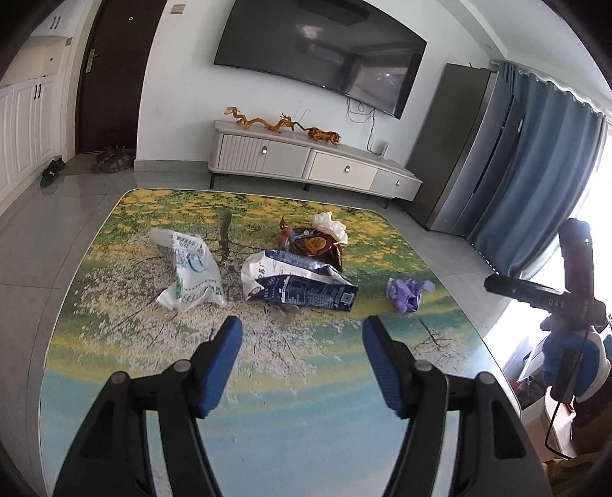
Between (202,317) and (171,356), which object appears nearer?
(171,356)

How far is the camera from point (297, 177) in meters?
1.575

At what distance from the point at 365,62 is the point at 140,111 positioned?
1695mm

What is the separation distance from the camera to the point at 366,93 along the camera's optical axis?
148.2 centimetres

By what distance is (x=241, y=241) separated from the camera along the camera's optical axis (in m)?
0.337

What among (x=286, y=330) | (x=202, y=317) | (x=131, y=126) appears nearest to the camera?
(x=202, y=317)

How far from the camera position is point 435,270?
1465 millimetres

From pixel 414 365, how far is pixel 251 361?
167 mm

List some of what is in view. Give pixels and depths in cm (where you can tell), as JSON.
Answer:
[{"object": "brown snack wrapper", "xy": [318, 244], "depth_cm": 31.8}, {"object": "blue-and-white packet", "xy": [302, 285], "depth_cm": 26.2}, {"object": "white tissue", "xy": [331, 225]}, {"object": "white bag", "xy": [191, 275], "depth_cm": 22.7}]

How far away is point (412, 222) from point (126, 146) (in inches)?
108.54

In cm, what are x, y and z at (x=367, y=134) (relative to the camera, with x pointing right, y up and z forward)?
(56.5, 108.3, 181.0)

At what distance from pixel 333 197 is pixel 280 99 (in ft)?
2.933

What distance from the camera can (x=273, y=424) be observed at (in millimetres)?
159

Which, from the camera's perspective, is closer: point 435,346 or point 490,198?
point 435,346

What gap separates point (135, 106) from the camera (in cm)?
133.6

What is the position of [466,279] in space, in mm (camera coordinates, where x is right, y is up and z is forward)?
(1299, -173, 1526)

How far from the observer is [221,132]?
1.191 metres

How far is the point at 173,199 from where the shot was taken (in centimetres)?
37.3
